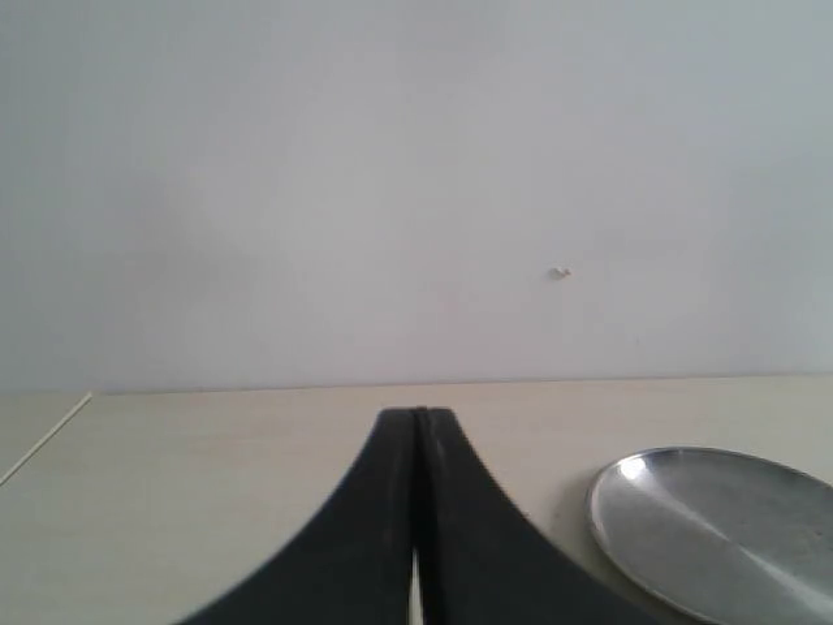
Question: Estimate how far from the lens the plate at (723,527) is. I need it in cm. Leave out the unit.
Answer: 45.7

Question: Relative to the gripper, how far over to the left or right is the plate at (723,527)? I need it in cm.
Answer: 21.6 right

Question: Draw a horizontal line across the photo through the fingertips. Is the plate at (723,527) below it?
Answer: yes

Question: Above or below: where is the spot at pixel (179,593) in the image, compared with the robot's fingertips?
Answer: below

